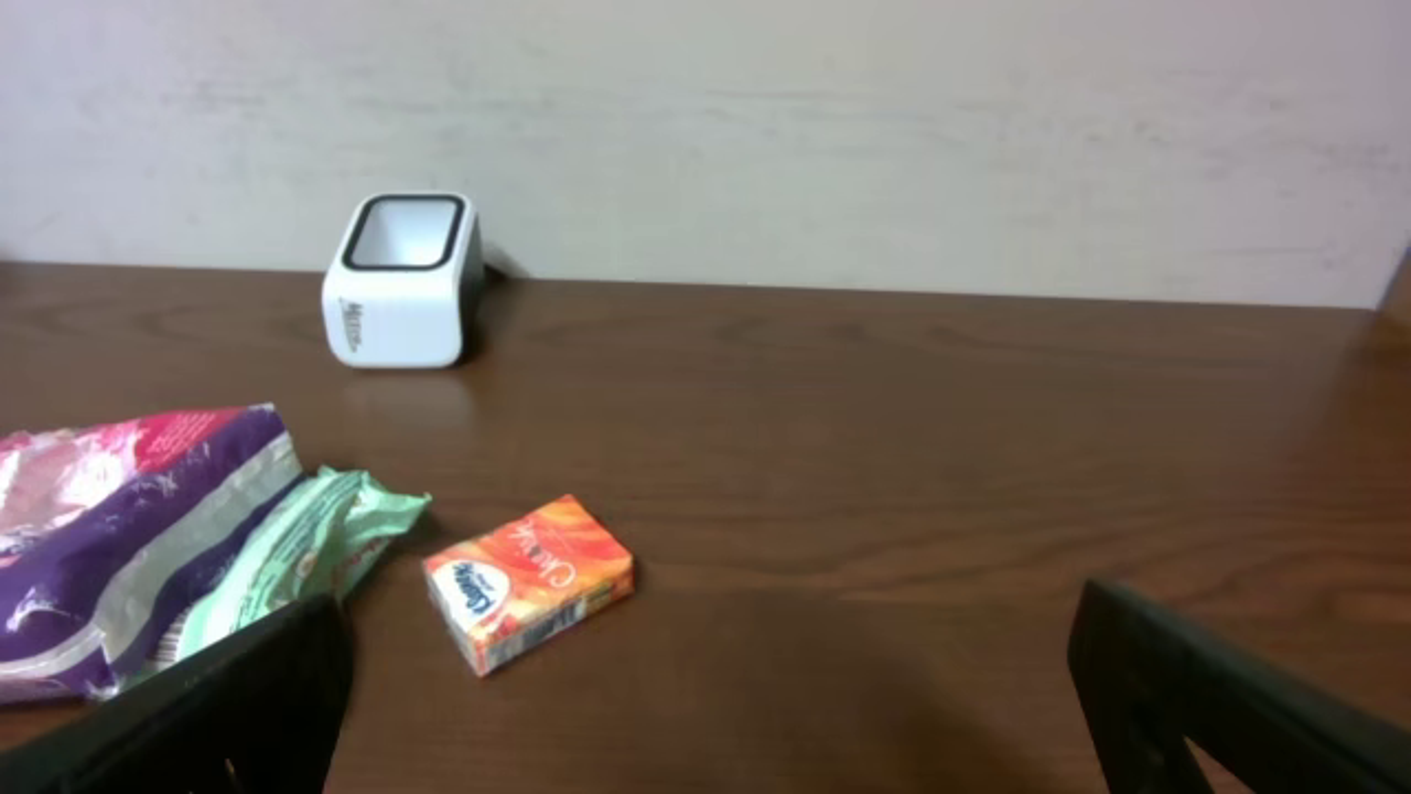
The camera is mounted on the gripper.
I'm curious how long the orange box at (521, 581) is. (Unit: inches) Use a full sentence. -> Measured along its longest side, the orange box at (521, 581) is about 2.9in.
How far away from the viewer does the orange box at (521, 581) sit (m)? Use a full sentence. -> The orange box at (521, 581) has a depth from the camera of 0.285m.
